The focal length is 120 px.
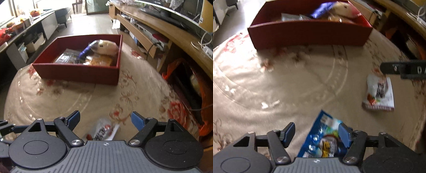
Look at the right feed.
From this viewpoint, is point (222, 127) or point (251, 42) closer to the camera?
point (222, 127)

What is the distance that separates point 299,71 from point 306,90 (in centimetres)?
4.4

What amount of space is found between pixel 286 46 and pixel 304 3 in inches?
7.27

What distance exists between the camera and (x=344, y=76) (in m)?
0.23

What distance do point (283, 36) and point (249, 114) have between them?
17.1 centimetres

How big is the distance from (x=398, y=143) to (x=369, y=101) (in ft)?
0.46

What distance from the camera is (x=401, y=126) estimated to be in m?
0.19

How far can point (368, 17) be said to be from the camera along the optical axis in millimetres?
401

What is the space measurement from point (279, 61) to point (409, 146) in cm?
34.1

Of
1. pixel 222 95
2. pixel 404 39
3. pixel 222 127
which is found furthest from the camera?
pixel 404 39

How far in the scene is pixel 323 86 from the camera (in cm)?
21.3

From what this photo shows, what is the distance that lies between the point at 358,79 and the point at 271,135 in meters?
0.20

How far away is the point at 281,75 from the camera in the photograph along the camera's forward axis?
8.37 inches

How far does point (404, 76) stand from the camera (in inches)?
4.14

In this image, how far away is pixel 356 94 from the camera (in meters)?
0.21

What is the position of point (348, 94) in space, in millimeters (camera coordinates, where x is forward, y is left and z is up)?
(211, -54, -15)

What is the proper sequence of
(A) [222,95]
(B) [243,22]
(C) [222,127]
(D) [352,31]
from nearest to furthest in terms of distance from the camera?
(C) [222,127] < (A) [222,95] < (D) [352,31] < (B) [243,22]

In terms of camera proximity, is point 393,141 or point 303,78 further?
point 303,78

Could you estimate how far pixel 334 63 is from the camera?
0.24 meters

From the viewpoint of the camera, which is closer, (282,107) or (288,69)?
(282,107)

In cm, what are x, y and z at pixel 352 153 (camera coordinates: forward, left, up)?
(6.2, -2.1, -4.2)

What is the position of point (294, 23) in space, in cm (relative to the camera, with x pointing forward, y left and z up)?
(20.3, 4.8, 12.6)

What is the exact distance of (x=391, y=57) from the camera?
28.9cm
